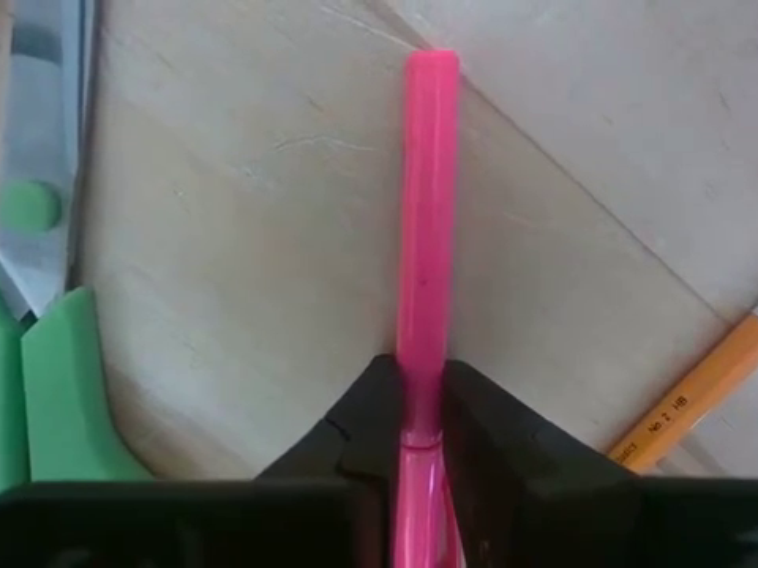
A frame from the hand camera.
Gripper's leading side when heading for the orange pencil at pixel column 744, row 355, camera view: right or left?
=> right
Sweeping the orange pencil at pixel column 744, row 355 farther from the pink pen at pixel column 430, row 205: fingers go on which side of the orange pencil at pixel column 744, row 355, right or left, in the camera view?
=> left
